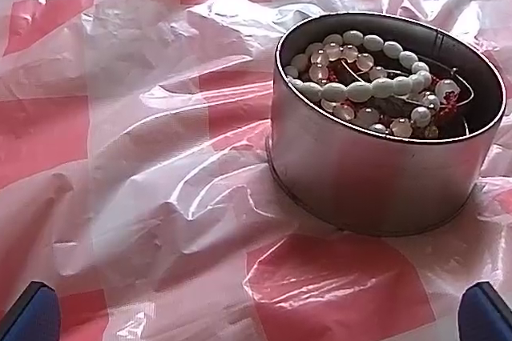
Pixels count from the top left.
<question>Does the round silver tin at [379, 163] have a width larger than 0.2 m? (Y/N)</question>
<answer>N</answer>
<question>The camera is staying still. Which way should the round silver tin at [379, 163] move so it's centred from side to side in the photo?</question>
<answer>left</answer>
